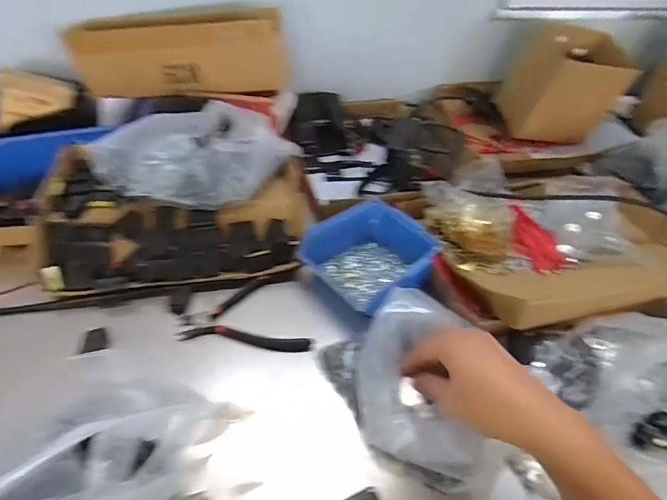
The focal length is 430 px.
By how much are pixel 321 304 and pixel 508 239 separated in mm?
265

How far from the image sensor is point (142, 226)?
1.789 ft

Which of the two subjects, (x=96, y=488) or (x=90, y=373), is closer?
(x=96, y=488)

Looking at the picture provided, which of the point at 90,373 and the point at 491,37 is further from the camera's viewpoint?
the point at 491,37

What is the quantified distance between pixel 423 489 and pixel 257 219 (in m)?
0.354

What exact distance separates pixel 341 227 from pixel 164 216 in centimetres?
22.6

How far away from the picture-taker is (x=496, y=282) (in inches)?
22.18

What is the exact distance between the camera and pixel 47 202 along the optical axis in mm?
528

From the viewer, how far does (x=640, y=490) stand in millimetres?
261

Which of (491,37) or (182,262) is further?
(491,37)

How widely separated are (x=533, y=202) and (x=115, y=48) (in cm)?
67.8

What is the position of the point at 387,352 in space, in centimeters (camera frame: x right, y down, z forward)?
(5.3, 10.0, 42.2)

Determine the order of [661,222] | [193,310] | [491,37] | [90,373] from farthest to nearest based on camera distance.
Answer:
[491,37], [661,222], [193,310], [90,373]

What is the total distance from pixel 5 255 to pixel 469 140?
0.753m

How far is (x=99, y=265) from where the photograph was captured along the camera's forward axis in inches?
20.77

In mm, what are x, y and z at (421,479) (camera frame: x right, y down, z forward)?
(80, 209, 394)

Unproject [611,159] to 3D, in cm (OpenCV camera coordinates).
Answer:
(50.5, -16.4, 78.4)

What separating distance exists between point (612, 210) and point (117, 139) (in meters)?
0.681

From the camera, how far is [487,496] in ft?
1.258

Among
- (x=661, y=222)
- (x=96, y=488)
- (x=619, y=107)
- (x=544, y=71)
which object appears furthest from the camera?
(x=619, y=107)

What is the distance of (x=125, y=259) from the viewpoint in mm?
535

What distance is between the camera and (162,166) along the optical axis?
51.1 cm

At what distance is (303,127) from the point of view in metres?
0.767
